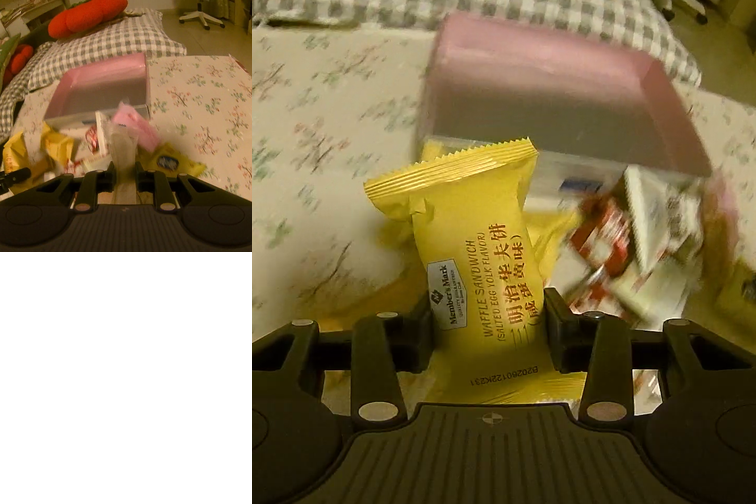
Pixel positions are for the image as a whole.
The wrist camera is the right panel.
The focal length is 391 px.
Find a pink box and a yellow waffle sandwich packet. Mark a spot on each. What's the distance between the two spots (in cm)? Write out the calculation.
Pink box: pixel (545, 104), depth ≈ 38.0 cm
Yellow waffle sandwich packet: pixel (474, 255), depth ≈ 12.9 cm
Gap in the image plane ≈ 13.1 cm
Depth gap = 38.0 - 12.9 = 25.1 cm
Straight-line distance = sqrt(gap in the image plane^2 + depth gap^2) = sqrt(13.1^2 + 25.1^2) = 28.3 cm
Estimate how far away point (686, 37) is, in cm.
147.7
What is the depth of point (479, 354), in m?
0.12
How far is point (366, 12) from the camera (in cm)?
39.4
